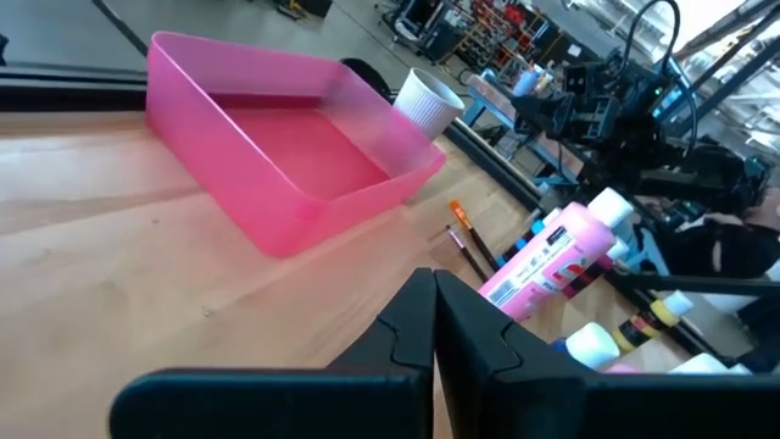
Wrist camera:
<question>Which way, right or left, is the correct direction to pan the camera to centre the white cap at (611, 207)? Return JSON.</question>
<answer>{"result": "right"}</answer>
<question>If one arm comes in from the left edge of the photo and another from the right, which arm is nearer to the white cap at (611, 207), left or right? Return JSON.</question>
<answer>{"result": "right"}</answer>
